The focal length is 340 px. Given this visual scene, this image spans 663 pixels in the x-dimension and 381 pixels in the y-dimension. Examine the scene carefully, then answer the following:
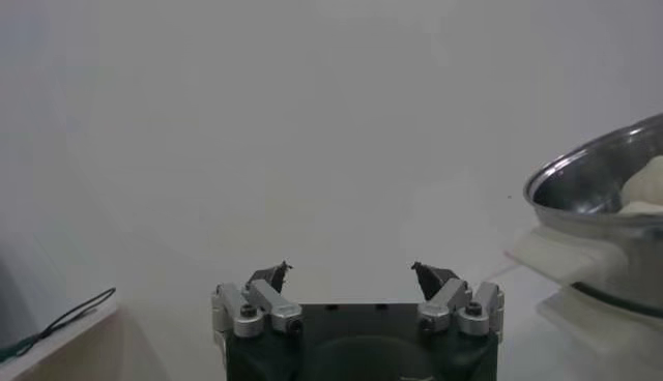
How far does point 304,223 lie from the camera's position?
62.1 cm

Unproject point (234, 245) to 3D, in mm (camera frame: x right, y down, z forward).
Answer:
(-181, 99, 624)

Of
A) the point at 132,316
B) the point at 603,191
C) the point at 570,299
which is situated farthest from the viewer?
the point at 132,316

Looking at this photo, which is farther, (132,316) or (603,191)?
(132,316)

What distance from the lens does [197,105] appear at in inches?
23.41

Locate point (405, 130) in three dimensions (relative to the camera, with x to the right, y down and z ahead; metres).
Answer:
(0.128, -0.108, 0.604)

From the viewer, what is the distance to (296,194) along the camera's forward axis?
61.5 cm

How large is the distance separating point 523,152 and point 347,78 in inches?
13.52

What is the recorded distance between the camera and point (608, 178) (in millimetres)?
366

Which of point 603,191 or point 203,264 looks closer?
point 603,191

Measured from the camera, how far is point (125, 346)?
651 millimetres

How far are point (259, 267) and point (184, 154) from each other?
243 mm

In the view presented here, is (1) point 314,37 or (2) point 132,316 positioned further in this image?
(2) point 132,316

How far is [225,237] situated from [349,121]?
30.7 centimetres

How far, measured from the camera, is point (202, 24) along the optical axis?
582 mm

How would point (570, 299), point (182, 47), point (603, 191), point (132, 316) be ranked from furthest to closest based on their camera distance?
1. point (132, 316)
2. point (182, 47)
3. point (603, 191)
4. point (570, 299)

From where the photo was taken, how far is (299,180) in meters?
0.612

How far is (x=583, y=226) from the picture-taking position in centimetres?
23.9

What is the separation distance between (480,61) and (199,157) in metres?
0.522

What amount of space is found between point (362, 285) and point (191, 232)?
0.329m

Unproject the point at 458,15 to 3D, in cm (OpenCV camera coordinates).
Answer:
(21.5, -30.4, 58.1)

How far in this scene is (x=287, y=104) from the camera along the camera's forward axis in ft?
1.957

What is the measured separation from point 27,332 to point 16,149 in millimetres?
349
